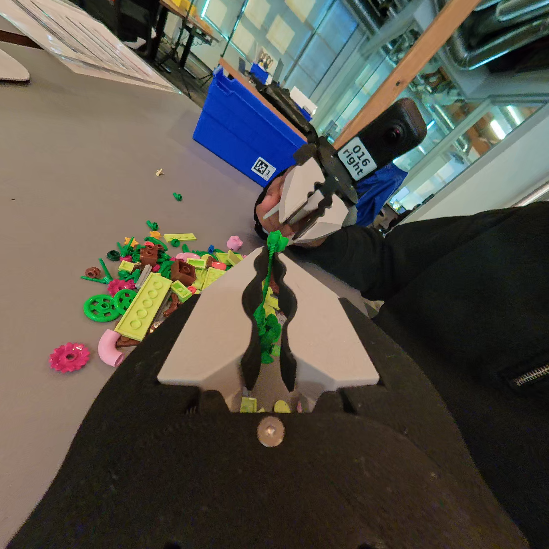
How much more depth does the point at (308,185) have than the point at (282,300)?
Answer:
82 mm
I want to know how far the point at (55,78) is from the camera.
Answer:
265 mm
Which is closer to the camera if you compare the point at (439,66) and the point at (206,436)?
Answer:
the point at (206,436)
